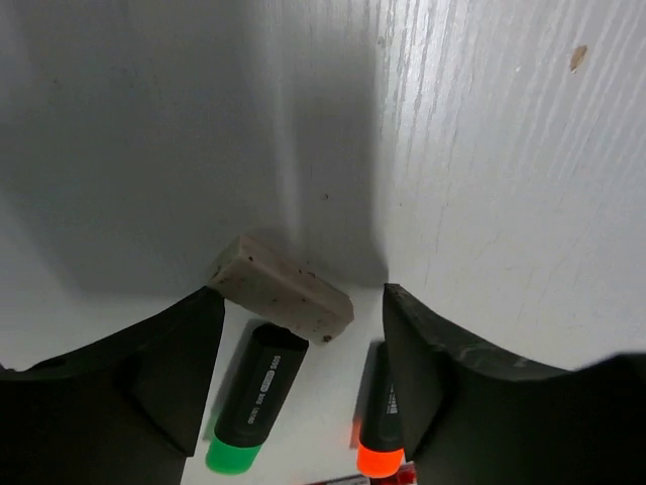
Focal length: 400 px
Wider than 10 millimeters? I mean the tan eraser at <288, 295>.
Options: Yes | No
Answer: Yes
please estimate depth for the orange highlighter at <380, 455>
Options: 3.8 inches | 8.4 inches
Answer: 8.4 inches
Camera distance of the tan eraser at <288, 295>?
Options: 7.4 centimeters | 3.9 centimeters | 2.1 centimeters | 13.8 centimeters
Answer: 13.8 centimeters
